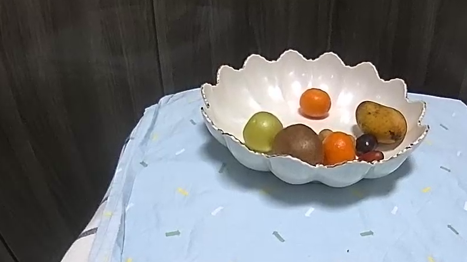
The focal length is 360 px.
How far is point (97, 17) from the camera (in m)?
0.491
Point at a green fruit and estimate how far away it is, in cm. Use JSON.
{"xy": [261, 128], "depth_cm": 41.0}
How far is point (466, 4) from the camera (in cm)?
49.8
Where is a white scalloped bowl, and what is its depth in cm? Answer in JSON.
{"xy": [261, 86], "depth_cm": 51.5}
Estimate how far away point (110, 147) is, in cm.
63.6
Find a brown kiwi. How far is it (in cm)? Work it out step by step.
Position in the image: (300, 142)
Endpoints: (276, 135), (322, 148)
Size in pixels = √((322 − 276)² + (148 − 135)²) = 48 px
Real size ≈ 5.1 cm
Distance from the camera = focal length × real size ÷ size in pixels = 360 × 5.1 ÷ 48 = 38.2 cm
